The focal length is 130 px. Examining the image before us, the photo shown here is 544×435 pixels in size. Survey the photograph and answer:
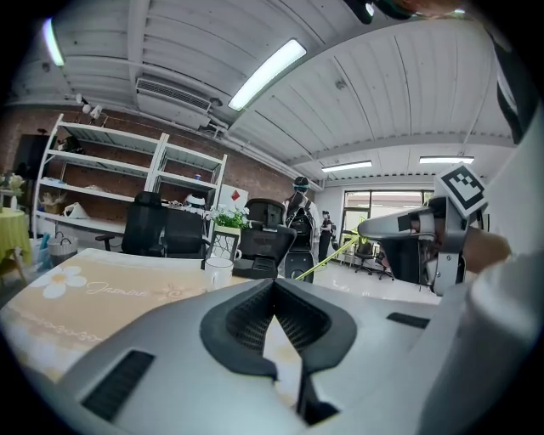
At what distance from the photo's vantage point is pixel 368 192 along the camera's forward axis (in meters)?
3.613

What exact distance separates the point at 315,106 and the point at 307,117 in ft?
0.910

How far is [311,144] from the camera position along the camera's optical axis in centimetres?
259.4

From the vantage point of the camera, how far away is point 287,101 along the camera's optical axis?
1.564 metres

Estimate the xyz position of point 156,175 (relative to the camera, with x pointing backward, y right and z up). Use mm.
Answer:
(-1338, -1550, 568)

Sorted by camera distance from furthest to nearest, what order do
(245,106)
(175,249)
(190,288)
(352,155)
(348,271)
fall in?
1. (348,271)
2. (352,155)
3. (245,106)
4. (175,249)
5. (190,288)

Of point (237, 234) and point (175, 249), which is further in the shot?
point (175, 249)

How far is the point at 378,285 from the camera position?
2093 mm

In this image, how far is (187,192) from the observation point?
203.1cm

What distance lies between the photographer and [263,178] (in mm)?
3228

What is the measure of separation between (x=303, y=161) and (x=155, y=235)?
3.378 metres

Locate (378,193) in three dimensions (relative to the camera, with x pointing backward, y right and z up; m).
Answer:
(-3.411, 3.441, 0.784)

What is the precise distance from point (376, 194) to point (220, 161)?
4509 mm

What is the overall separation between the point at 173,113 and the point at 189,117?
0.288 metres

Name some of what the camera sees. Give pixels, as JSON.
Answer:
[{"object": "stick", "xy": [327, 259]}]

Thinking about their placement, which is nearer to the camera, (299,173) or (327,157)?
(327,157)

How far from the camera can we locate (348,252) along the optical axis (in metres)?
3.522

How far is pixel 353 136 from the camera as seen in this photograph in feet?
6.513
